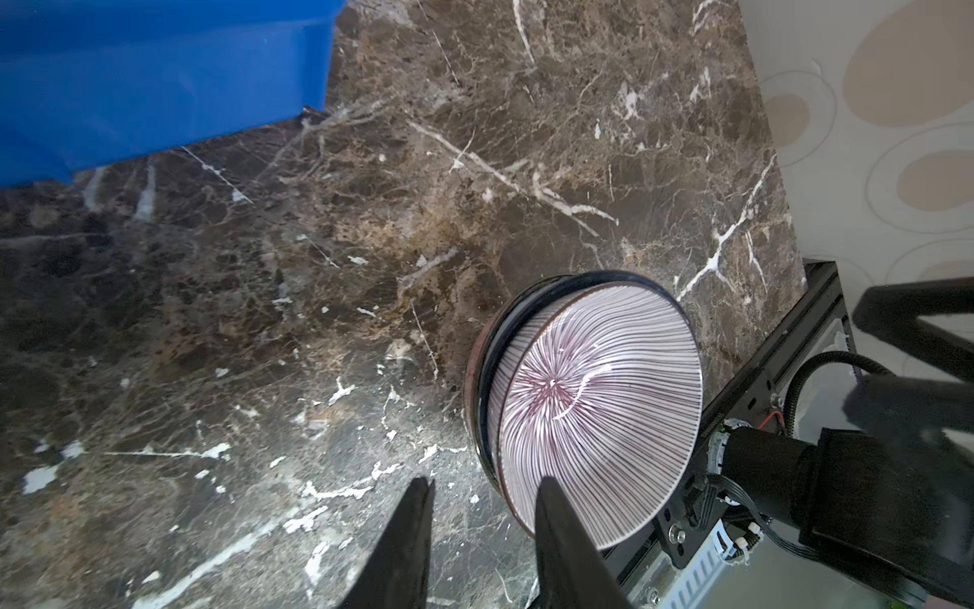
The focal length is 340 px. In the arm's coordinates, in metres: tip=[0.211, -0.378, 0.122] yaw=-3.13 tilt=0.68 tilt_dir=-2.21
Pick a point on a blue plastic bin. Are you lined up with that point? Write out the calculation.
Blue plastic bin: pixel (127, 79)
Going straight down, the gripper lands at: (391, 412)
Error right in the image ≈ -0.094 m
Error up in the image ≈ 0.116 m
Image right, in the arm's axes = (cos(yaw), sin(yaw)) = (cos(-3.13), sin(-3.13)) = (-1.000, -0.012)
Image up, in the arm's axes = (-sin(yaw), cos(yaw)) = (0.012, -1.000)
Move = error right * image right + error up * image up = -0.094 * (-1.000, -0.012) + 0.116 * (0.012, -1.000) = (0.095, -0.115) m
Goal = tip + move = (0.211, -0.378) + (0.095, -0.115) = (0.306, -0.493) m
Distance to move = sqrt(0.095^2 + (-0.115)^2) = 0.149 m
Lined up (within 0.02 m)? 0.149 >= 0.02, so no
